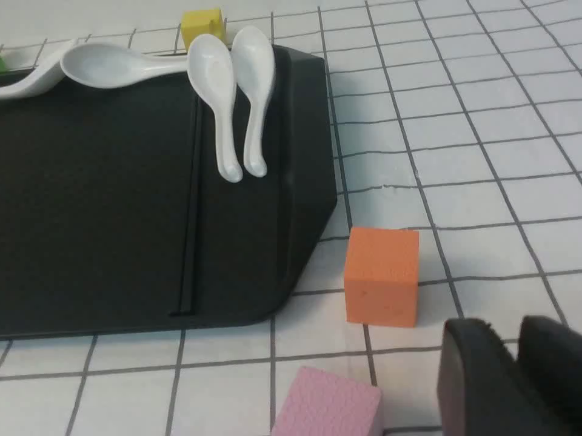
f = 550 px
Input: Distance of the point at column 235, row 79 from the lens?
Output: It's 41.6 cm away.
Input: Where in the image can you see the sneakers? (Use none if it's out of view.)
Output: none
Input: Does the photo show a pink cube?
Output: Yep.
